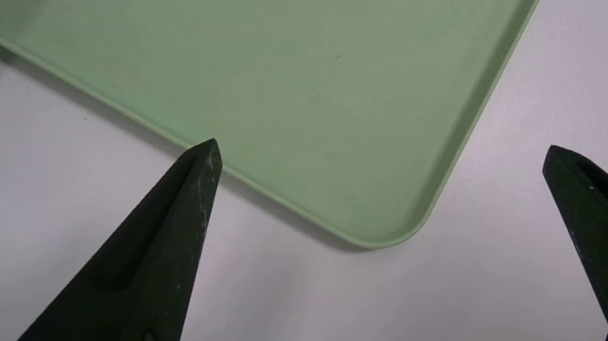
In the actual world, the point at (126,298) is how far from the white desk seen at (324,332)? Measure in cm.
17.8 cm
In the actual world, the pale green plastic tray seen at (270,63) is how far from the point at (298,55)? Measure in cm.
1.6 cm
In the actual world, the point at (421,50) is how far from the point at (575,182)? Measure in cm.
17.2 cm
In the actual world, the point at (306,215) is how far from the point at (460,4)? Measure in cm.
15.9 cm
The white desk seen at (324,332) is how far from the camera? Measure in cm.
23.5 cm
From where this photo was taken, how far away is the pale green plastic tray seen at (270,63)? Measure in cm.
24.5 cm
